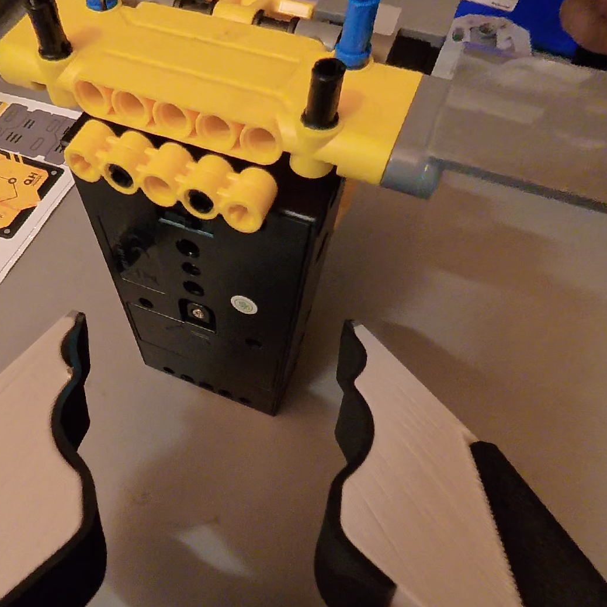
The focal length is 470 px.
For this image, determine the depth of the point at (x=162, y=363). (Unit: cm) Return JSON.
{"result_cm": 16.9}
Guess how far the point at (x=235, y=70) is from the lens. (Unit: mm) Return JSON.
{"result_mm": 84}
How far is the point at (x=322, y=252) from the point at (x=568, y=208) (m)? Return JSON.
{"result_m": 0.187}
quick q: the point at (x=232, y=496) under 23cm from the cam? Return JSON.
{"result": true}
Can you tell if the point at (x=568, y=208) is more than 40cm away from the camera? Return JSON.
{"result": false}
